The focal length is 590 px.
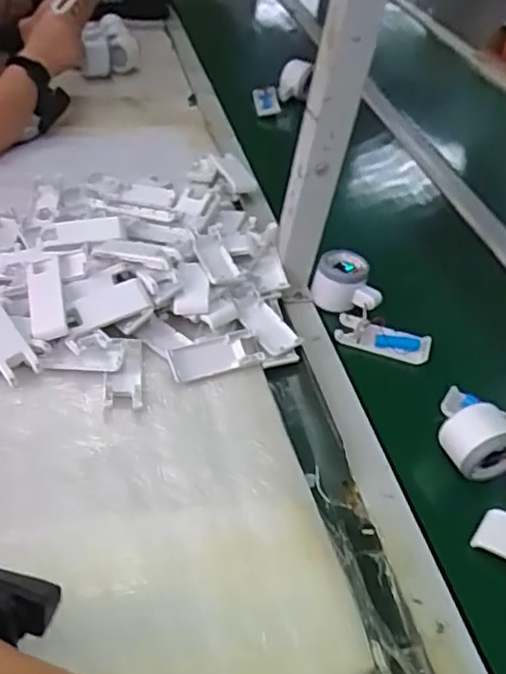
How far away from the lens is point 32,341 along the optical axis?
1.939 feet

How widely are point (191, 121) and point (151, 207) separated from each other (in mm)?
379

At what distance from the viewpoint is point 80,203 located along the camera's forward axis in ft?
2.707

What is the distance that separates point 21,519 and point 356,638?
287 millimetres

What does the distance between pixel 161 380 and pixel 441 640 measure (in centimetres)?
35.2

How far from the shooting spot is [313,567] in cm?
46.4

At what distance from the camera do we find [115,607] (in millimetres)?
399

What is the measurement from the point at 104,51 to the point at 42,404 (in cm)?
97.4

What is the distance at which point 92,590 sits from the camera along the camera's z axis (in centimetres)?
40.4

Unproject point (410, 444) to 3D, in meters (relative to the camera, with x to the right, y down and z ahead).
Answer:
(0.163, 0.121, 0.646)

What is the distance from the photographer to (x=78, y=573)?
1.356ft

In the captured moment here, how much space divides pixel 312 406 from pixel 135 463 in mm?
195

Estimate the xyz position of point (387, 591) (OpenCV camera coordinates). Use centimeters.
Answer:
(11.1, 21.2, 47.1)

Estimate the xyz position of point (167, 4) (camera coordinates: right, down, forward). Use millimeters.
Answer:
(-225, -751, 1619)

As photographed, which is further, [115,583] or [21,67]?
[21,67]

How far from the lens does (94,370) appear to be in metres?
0.603

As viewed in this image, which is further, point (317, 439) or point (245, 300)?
point (245, 300)

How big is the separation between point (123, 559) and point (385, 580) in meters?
0.219

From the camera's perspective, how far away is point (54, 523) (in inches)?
17.77

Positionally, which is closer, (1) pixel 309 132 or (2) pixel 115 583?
(2) pixel 115 583

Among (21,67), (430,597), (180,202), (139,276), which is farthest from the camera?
(21,67)

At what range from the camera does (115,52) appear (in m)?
1.309

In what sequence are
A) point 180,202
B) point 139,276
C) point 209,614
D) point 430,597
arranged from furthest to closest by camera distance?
point 180,202 > point 139,276 > point 430,597 > point 209,614
